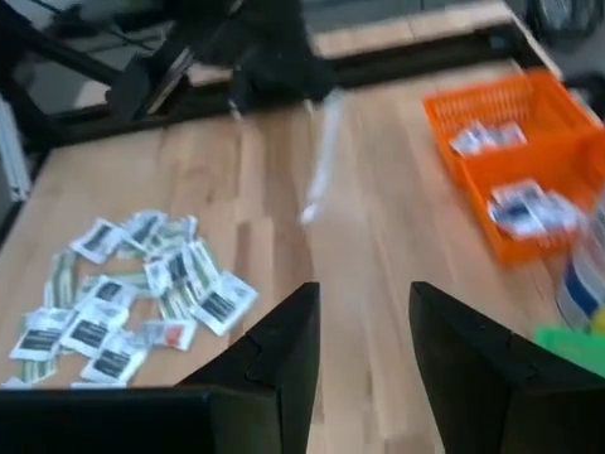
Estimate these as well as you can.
- Tool tip moves 30 in along its heading. Still short of the orange bin seen at <571, 168> afterwards? Write 1 for yes and 0 for no.
- 0
- how much further forward from the gripper tips to the white printed packet seen at <120, 357>
- 9.0 in along the approach axis.
- right of the claw: the orange bin seen at <571, 168>? Write 1 for yes and 0 for no.
- 1
